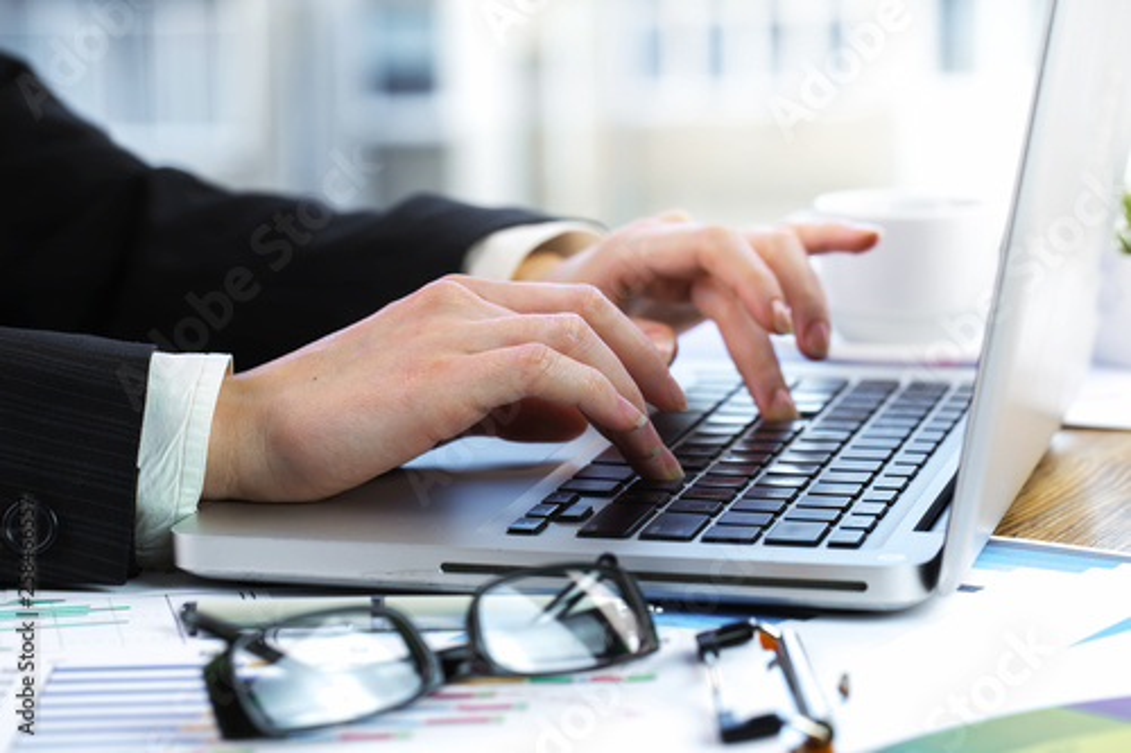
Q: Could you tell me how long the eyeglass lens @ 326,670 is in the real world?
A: around 51 mm
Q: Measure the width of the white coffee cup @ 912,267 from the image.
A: around 84 mm
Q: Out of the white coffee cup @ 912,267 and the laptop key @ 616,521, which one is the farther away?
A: the white coffee cup
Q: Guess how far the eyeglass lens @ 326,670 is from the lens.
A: around 608 mm
